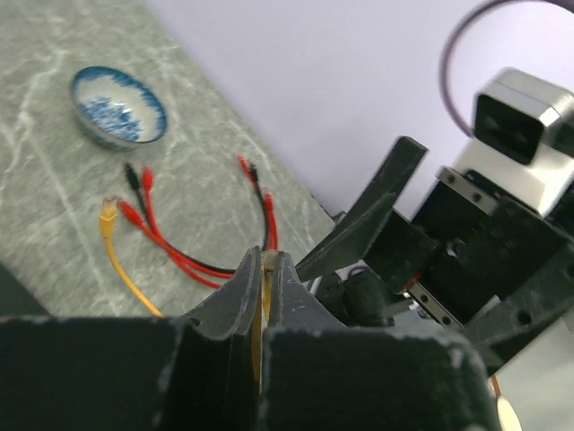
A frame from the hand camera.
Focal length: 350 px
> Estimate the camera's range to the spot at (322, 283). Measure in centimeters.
Depth: 62 centimeters.
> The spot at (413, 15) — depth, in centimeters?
58 centimeters, roughly.
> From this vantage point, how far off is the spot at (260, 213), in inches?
Somewhere near 24 inches.
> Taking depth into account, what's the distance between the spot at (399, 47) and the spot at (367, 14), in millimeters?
78 millimeters or so.
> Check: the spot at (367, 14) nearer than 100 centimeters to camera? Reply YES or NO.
YES.
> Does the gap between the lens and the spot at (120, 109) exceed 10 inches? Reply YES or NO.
YES.
